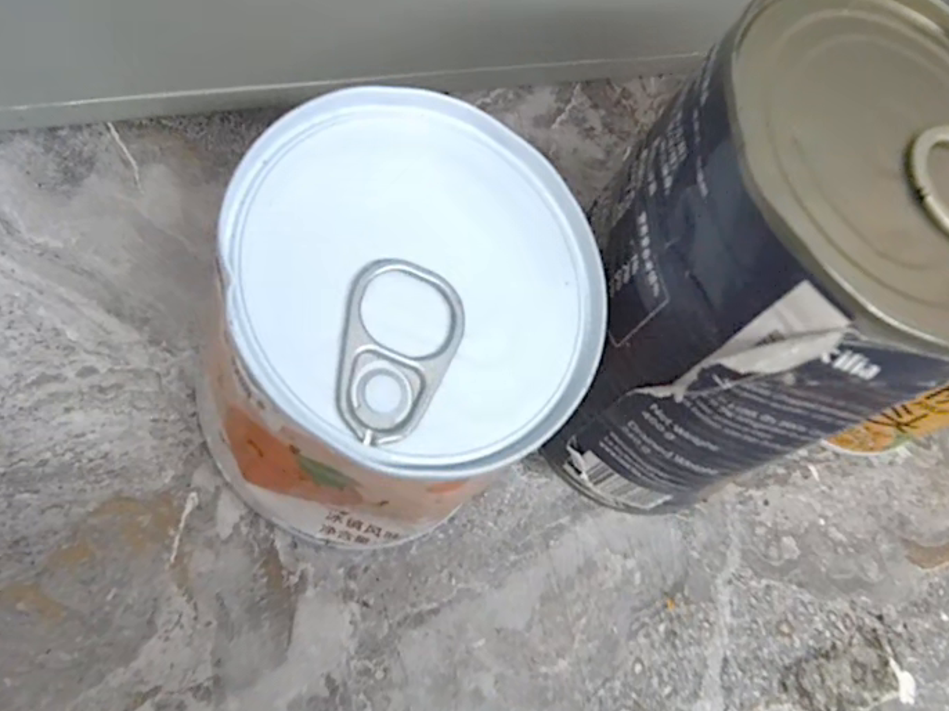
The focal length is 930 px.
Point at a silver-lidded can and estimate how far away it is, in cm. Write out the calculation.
Position in the image: (839, 208)
Edge pixels: (688, 86), (868, 417)
Apparent size = √((868 − 688)² + (417 − 86)²) = 377 px
True size ≈ 6.4 cm
Depth = focal length × true size ÷ apparent size = 930 × 6.4 ÷ 377 = 15.8 cm
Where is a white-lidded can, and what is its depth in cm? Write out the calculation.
Position in the image: (406, 335)
Edge pixels: (219, 299), (599, 342)
Apparent size = √((599 − 219)² + (342 − 299)²) = 382 px
True size ≈ 7.1 cm
Depth = focal length × true size ÷ apparent size = 930 × 7.1 ÷ 382 = 17.3 cm
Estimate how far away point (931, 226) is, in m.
0.160
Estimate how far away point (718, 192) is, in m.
0.158
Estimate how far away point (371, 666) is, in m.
0.206
